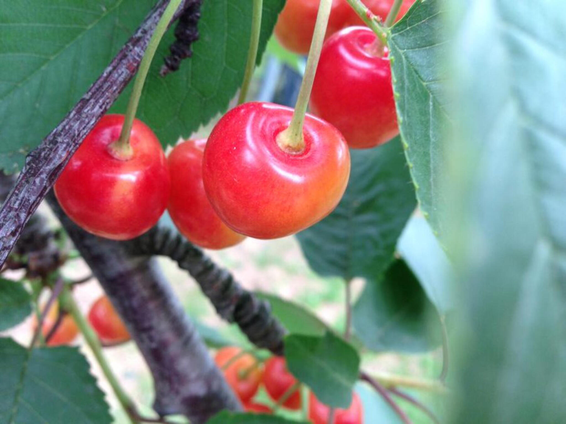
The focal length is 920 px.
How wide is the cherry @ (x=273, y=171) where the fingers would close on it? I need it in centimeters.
2.2 cm

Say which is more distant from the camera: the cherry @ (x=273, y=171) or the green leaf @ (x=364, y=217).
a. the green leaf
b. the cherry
a

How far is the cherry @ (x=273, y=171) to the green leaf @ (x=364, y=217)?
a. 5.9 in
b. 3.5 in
b

